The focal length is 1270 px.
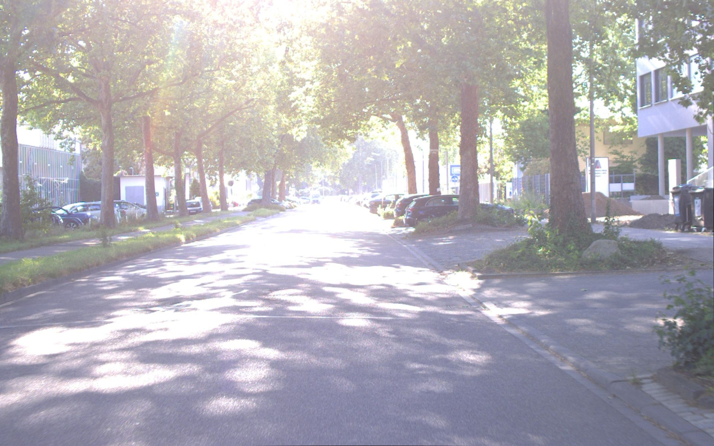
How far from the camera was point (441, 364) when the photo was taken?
1178 cm

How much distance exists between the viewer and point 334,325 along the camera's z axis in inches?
597

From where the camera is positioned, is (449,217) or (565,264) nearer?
(565,264)

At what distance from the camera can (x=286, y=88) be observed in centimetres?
7356

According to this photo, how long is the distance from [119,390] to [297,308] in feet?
24.1

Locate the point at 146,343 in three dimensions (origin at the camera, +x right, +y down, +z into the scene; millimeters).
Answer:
(-2218, 1324, 13572)

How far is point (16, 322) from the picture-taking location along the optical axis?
16.5 m

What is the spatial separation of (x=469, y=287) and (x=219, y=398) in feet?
42.2

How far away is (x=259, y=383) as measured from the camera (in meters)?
10.3

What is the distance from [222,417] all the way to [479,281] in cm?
1472

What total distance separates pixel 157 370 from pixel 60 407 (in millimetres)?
1897

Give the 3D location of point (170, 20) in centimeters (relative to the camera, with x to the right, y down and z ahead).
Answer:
(-624, -666, 4324)

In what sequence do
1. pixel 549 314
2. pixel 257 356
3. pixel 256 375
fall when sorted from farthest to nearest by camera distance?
1. pixel 549 314
2. pixel 257 356
3. pixel 256 375

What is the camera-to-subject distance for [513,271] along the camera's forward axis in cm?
2378

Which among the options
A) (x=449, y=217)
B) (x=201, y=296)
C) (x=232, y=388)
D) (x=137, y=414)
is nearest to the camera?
(x=137, y=414)

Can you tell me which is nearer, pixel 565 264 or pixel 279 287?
pixel 279 287

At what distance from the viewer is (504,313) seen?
17.4 m

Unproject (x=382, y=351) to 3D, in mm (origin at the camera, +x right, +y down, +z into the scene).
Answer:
(275, 1319, 12701)

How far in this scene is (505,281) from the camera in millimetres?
22691

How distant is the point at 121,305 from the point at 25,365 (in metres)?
6.66

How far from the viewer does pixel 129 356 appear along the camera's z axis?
40.2 feet

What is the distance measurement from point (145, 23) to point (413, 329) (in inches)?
1151

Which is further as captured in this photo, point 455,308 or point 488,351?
point 455,308
